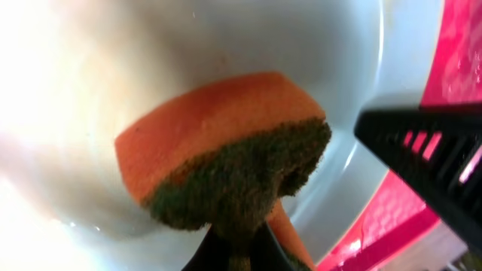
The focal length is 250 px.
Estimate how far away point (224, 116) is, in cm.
7.5
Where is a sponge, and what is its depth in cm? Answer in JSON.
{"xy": [220, 153], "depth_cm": 7.2}
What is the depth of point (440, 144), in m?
0.102
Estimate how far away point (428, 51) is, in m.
0.125
